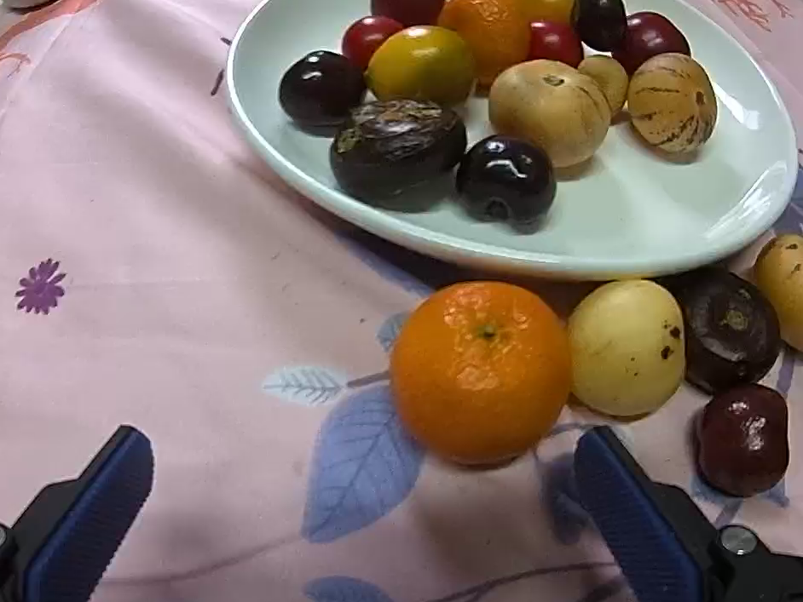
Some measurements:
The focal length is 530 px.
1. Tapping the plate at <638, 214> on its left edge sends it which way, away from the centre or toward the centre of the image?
away from the centre
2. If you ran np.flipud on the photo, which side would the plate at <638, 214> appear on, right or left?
right
